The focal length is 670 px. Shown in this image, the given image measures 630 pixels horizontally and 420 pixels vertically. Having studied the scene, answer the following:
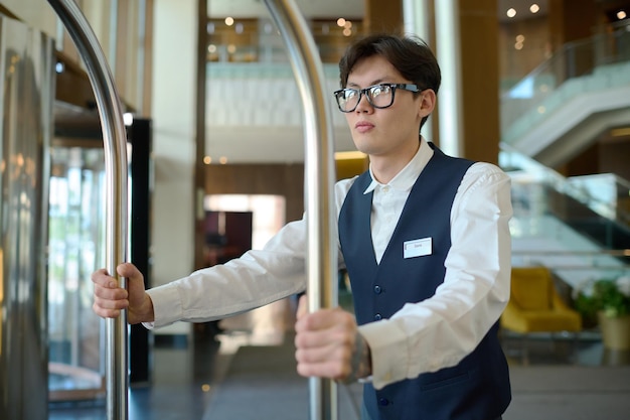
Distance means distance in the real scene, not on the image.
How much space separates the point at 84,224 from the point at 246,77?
8843 mm

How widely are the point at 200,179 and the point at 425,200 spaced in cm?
758

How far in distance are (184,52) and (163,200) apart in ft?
6.27

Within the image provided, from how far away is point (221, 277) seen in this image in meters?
1.49

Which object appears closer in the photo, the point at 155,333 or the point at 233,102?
the point at 155,333

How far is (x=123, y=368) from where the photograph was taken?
1.37 meters

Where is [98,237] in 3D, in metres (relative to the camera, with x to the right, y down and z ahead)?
(-1.95, 0.24, 6.07)

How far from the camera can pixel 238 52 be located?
571 inches

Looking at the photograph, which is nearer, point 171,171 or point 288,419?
point 288,419

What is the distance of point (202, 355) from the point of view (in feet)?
24.2

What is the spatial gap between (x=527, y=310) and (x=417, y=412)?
6.71 metres

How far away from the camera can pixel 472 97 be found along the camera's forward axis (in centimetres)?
630

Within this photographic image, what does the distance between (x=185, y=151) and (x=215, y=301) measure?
7.15 m

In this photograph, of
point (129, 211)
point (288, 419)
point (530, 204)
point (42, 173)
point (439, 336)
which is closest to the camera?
point (439, 336)

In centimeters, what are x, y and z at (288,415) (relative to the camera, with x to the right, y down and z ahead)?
(-19, 143, 470)

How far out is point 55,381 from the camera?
18.6ft

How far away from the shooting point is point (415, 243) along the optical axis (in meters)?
1.42

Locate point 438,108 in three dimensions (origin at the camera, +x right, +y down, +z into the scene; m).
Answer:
(1.20, -0.99, 6.55)

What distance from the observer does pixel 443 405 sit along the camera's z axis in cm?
143

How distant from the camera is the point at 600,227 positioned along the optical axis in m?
9.68

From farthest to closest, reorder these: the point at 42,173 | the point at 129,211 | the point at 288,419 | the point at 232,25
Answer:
the point at 232,25, the point at 288,419, the point at 42,173, the point at 129,211

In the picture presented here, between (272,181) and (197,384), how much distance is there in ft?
41.5

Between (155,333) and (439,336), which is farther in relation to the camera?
(155,333)
